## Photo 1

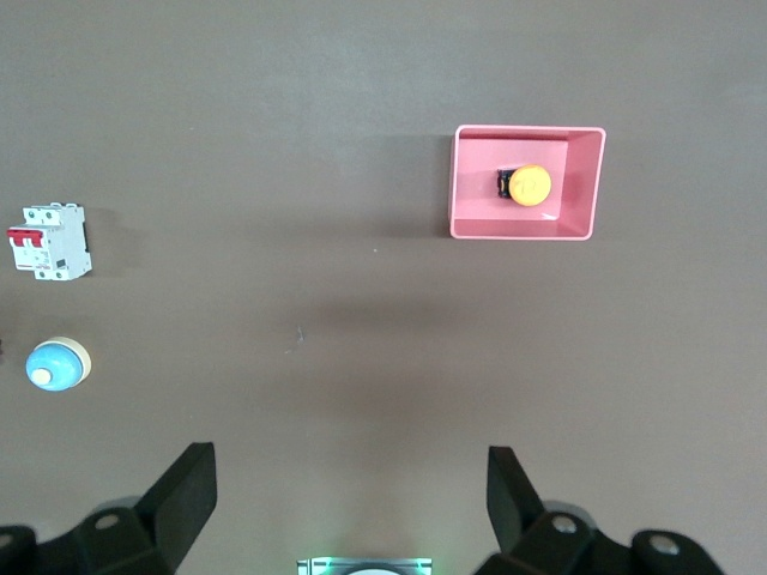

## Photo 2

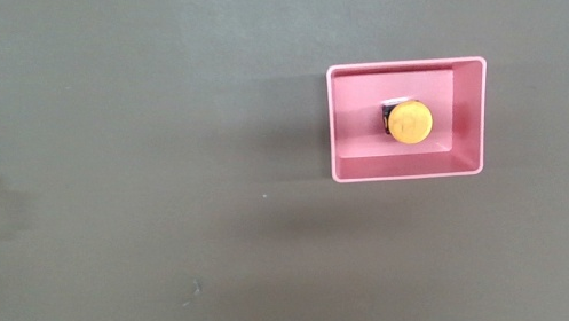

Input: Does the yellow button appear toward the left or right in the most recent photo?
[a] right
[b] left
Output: a
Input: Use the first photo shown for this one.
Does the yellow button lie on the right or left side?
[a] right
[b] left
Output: a
